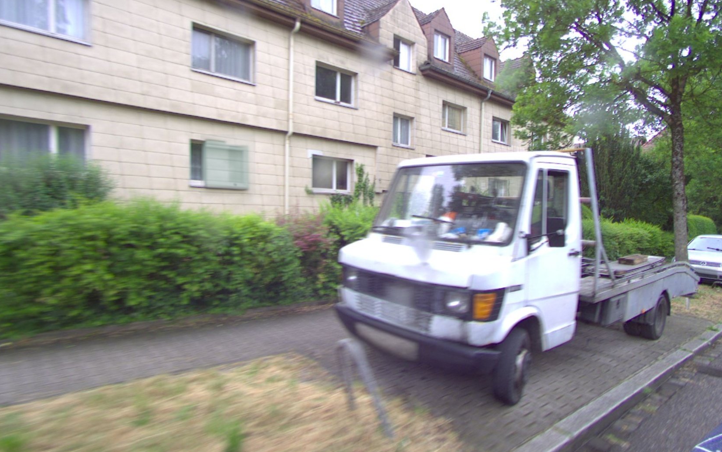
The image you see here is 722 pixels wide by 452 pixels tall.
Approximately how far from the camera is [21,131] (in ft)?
28.3

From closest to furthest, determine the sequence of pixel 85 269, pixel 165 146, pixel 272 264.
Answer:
1. pixel 85 269
2. pixel 272 264
3. pixel 165 146

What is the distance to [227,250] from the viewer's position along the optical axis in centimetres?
566

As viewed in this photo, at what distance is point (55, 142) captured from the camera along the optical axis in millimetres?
8861

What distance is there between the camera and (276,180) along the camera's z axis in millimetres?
12027

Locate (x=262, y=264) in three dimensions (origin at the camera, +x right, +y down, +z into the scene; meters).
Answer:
(-1.39, 0.52, 6.07)

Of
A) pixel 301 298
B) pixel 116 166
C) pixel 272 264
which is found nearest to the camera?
pixel 272 264

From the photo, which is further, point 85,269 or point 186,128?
point 186,128

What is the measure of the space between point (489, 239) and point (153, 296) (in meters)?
4.00

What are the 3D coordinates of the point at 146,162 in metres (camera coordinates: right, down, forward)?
(-4.83, -1.36, 9.77)

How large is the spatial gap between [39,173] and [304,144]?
6.71 m

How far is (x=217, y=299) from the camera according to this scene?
5.89 metres

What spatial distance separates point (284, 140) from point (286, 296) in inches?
259

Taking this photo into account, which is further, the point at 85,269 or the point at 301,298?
the point at 301,298

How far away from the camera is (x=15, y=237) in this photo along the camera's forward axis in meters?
4.24

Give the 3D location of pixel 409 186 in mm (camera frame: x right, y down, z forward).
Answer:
(557, -440, 4977)

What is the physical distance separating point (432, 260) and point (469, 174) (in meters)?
2.15

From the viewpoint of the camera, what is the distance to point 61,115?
8.73 meters

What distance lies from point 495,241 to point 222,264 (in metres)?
3.63

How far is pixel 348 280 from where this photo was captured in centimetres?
442

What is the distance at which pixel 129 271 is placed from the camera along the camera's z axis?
16.3ft

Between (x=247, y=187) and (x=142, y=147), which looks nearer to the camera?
(x=142, y=147)

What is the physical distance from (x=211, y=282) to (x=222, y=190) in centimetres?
571
